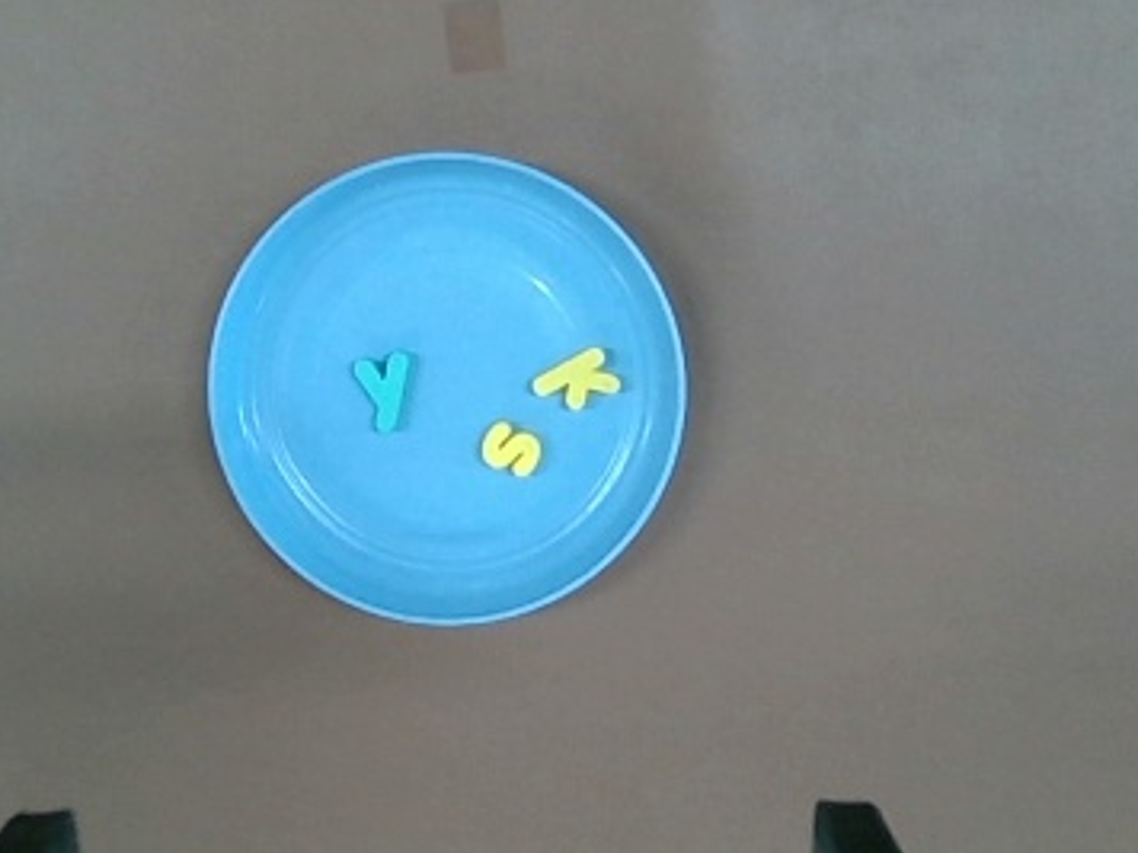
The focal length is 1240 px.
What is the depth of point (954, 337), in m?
0.531
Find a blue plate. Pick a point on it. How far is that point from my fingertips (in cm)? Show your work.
Where the fingertips would meet: at (453, 830), depth ≈ 16.4 cm
Blue plate: at (439, 484), depth ≈ 53.4 cm
Forward = object depth − fingertip depth = 53.4 − 16.4 = 37.0 cm
Right of the fingertips ≈ -2.9 cm
Down from the fingertips ≈ -1.0 cm
Distance = √(forward² + right² + down²) = √(37.0² + (-2.9)² + (-1.0)²) = 37.1 cm
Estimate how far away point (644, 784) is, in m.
0.556
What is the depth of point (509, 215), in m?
0.517
